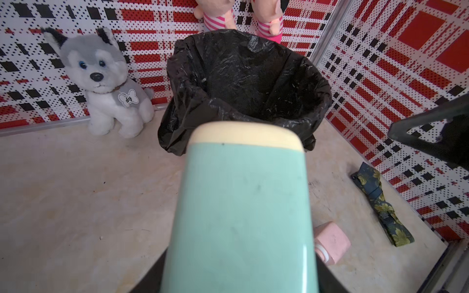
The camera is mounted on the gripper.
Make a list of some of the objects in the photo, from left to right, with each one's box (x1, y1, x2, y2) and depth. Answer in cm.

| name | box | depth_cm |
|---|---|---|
| gray husky plush toy | [42, 28, 154, 138] | 34.2 |
| black trash bin | [158, 30, 332, 156] | 34.9 |
| doll with striped socks | [194, 0, 283, 43] | 37.6 |
| pink bottle | [314, 222, 351, 265] | 32.9 |

